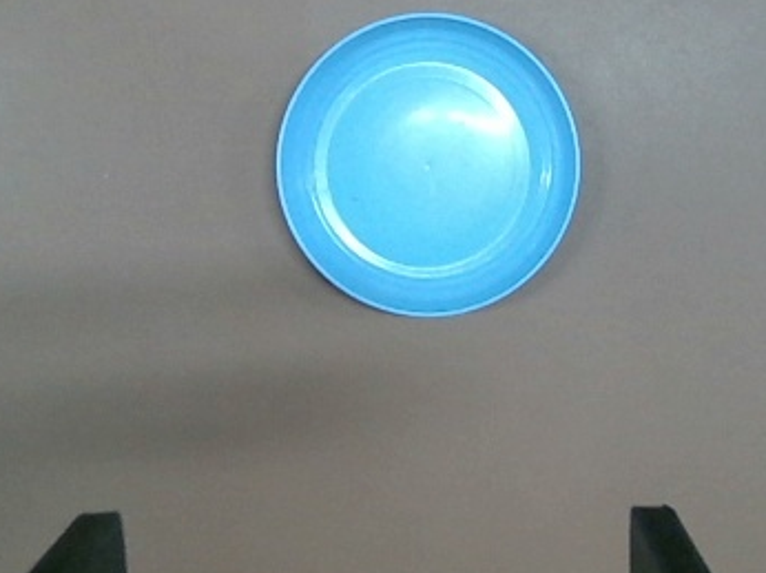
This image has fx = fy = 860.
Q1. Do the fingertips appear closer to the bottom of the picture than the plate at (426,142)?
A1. Yep.

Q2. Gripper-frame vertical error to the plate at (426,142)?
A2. Up by 5.8 cm.

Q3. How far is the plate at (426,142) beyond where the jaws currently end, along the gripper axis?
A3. Roughly 41.9 cm.

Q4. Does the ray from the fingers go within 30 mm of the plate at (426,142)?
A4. nope

